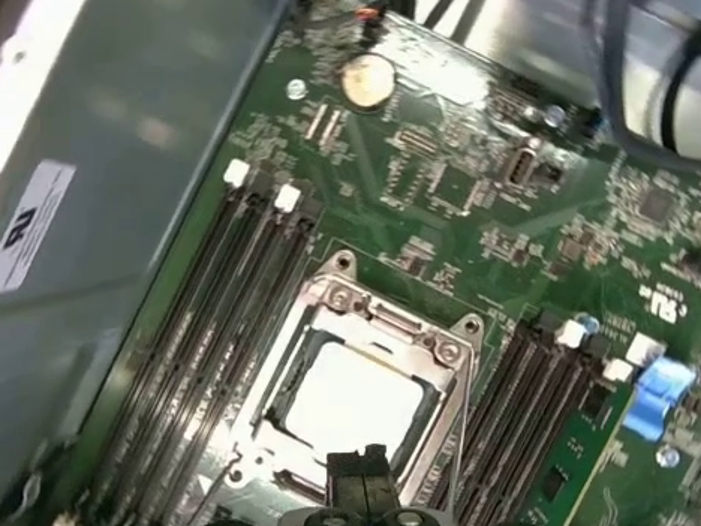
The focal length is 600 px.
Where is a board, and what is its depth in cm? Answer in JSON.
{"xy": [448, 200], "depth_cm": 23.1}
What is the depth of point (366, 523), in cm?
11.4
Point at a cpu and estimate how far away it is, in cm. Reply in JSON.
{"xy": [352, 403], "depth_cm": 22.3}
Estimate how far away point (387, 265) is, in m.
0.231
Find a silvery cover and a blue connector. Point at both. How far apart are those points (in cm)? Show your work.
Silvery cover: pixel (408, 322), depth ~ 22.5 cm
Blue connector: pixel (658, 394), depth ~ 22.8 cm
Difference across the image ~ 10.2 cm
Depth difference = 22.8 - 22.5 = 0.3 cm
Straight-line distance = sqrt(difference across the image**2 + depth difference**2) = sqrt(10.2**2 + 0.3**2) = 10.2 cm
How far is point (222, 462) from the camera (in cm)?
23.2
